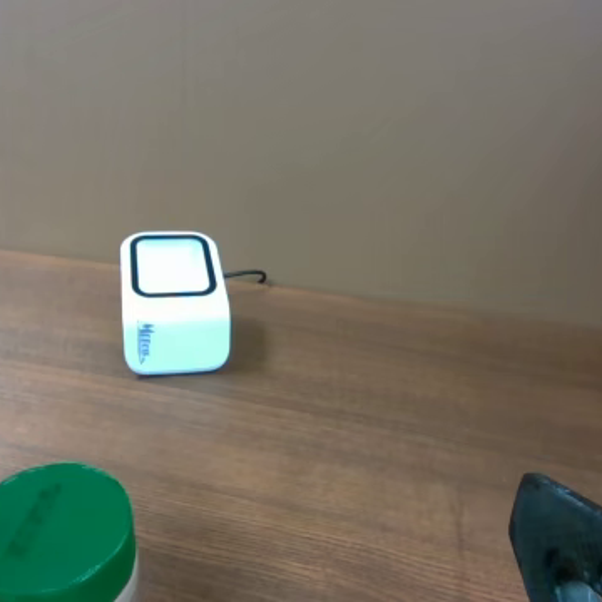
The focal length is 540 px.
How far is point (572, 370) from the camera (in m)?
0.507
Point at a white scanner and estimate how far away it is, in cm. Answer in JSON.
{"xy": [176, 301], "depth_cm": 44.9}
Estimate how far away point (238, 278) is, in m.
0.652
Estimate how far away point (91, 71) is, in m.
0.587
